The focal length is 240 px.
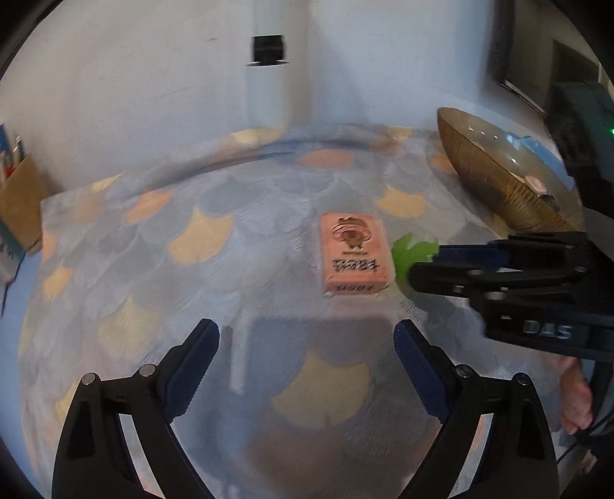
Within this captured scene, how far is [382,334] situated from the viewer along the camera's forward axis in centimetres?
13.4

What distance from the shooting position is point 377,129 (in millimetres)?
254

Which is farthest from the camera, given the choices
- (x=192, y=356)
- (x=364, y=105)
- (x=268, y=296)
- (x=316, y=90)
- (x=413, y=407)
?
(x=364, y=105)

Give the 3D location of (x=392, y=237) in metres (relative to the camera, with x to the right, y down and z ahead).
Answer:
(0.072, -0.015, 0.184)

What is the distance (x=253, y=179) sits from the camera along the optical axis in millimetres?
197

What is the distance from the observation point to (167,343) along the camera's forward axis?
0.124 m

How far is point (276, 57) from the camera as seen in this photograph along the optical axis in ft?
0.517

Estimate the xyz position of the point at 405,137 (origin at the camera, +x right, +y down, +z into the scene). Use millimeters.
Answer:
(140, -164, 274)

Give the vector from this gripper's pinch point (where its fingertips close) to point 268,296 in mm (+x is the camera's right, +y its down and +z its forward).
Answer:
(-23, -10, 16)

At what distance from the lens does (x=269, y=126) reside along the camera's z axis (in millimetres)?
207

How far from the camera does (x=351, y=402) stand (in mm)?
109

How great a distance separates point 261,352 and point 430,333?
0.108m

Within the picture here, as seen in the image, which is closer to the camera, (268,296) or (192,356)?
(192,356)

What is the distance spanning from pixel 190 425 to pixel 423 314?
0.532 feet

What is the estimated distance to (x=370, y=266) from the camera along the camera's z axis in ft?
0.466

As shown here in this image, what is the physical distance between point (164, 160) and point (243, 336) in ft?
0.619

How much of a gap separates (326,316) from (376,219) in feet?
0.257

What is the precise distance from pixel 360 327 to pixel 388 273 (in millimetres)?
37

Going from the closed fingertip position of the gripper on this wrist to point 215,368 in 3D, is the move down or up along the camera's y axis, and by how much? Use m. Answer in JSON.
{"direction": "down", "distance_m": 0.030}

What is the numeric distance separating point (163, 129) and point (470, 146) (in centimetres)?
35.1

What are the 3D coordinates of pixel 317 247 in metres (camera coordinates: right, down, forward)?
(0.010, -0.006, 0.167)

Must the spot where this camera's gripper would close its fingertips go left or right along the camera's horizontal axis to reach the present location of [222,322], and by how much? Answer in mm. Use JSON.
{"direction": "left", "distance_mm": 50}

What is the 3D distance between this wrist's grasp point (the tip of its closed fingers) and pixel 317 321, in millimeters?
13

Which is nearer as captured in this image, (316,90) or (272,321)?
(272,321)

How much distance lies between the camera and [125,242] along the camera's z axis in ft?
0.563

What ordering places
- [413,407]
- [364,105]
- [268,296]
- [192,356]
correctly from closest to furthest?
1. [192,356]
2. [413,407]
3. [268,296]
4. [364,105]
